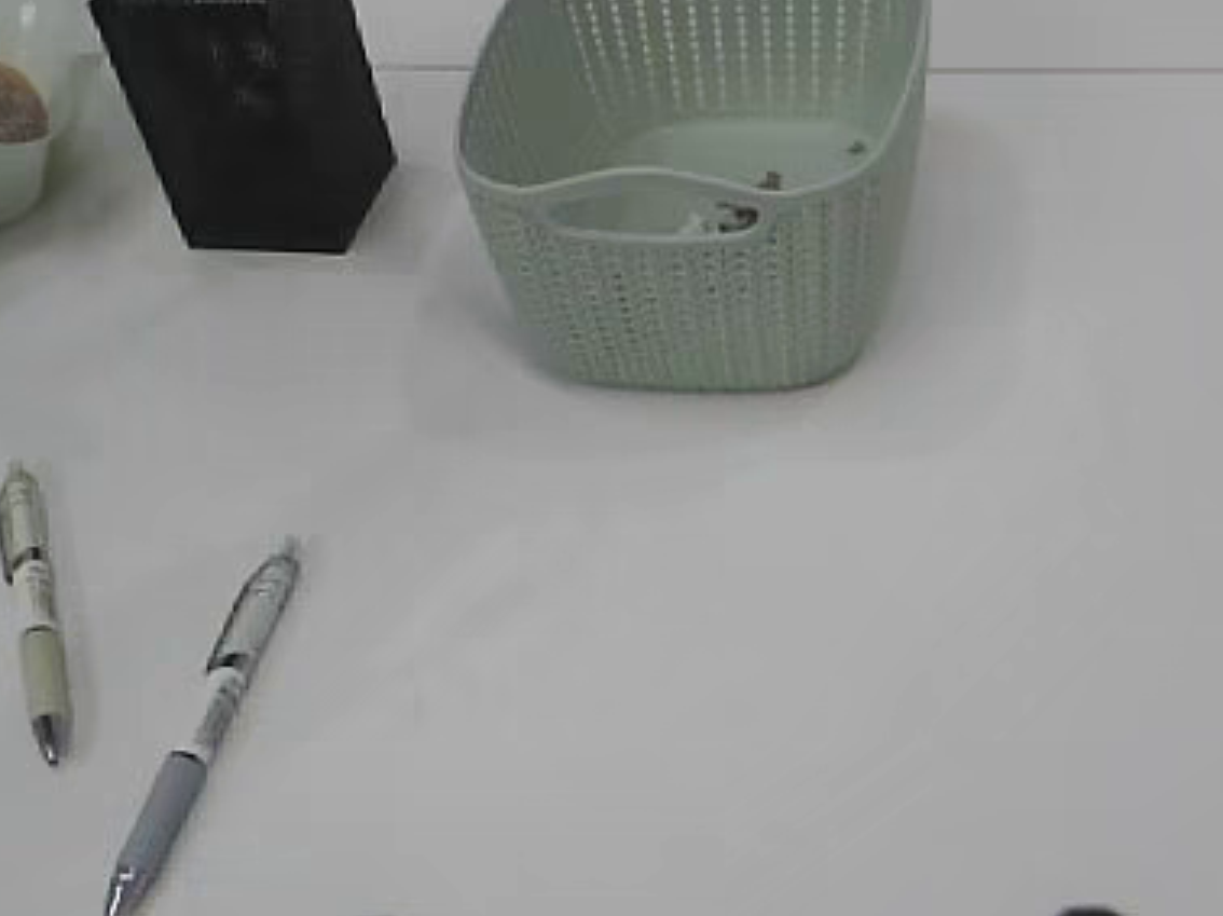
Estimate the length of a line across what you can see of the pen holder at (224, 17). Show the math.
Real size ~ 9.3 cm
Opposite edges: (136, 119), (363, 54)
Size in the image = sqrt((363 - 136)**2 + (119 - 54)**2) = 236 px
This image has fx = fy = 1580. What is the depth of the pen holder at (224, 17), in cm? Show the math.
Depth = focal length * real size / size in the image = 1580 * 9.3 / 236 = 62.3 cm
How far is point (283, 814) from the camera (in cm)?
47.1
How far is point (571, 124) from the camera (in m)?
0.648
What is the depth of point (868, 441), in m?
0.553
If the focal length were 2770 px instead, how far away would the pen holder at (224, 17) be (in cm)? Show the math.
Depth = focal length * real size / size in the image = 2770 * 9.3 / 236 = 109.2 cm
